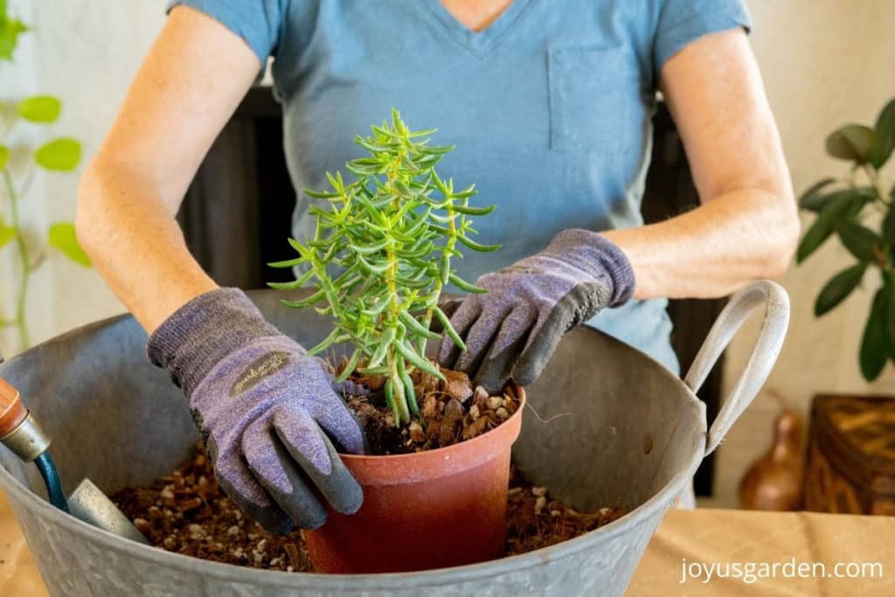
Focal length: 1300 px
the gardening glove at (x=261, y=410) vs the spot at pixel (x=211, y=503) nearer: the gardening glove at (x=261, y=410)
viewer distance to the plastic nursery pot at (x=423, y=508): 87.5 cm
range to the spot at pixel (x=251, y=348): 92.0 cm
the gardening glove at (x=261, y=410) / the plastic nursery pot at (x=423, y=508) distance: 12.7 cm
